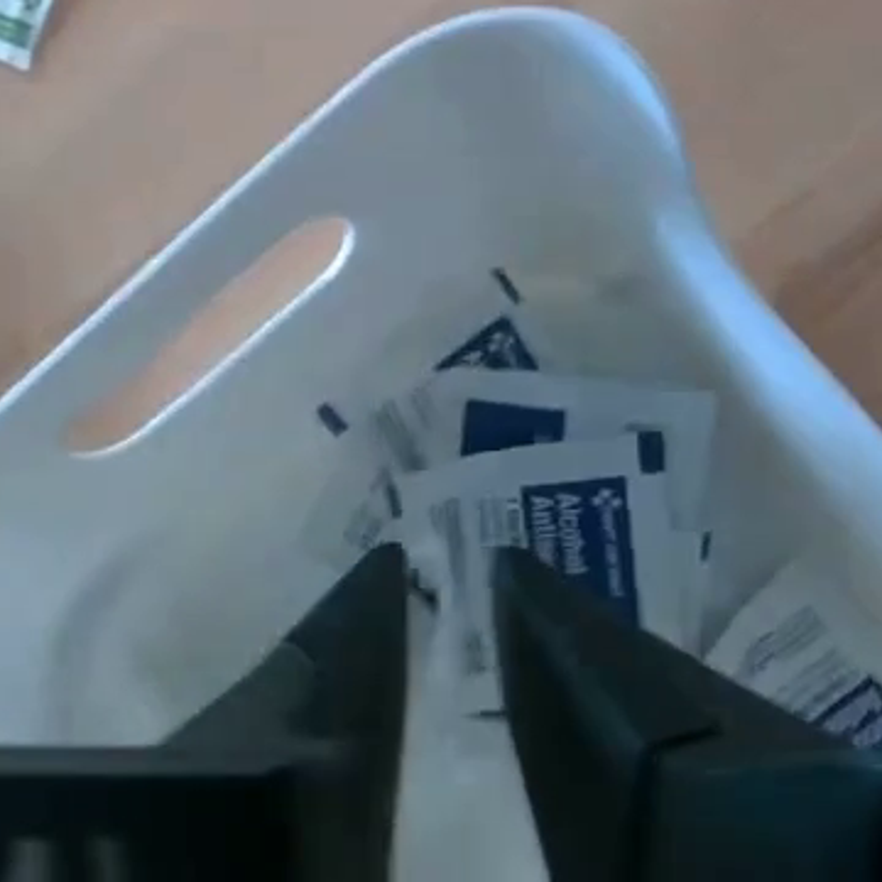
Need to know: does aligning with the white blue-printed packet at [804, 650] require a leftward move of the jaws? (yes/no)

No.

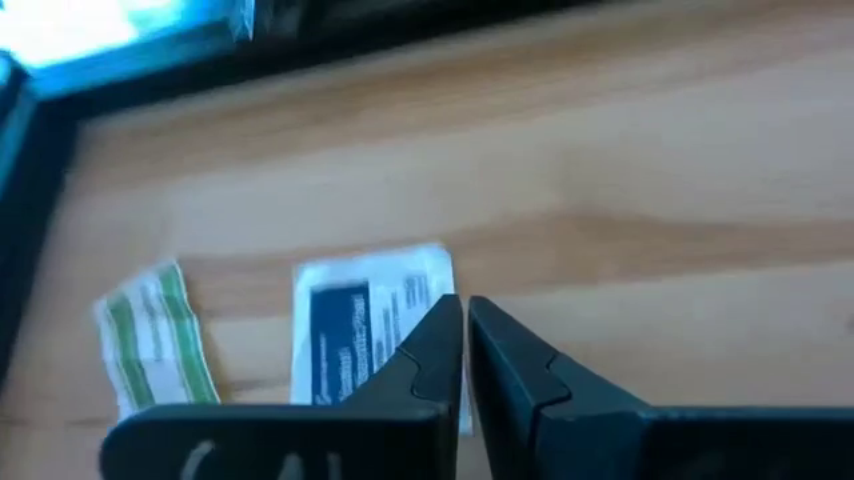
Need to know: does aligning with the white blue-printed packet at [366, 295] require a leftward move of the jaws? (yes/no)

Yes.

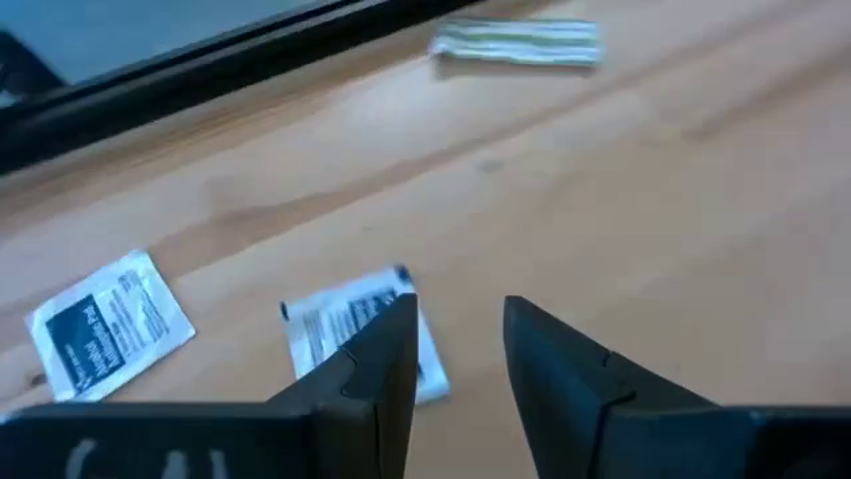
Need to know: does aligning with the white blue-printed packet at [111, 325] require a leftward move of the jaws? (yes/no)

Yes.

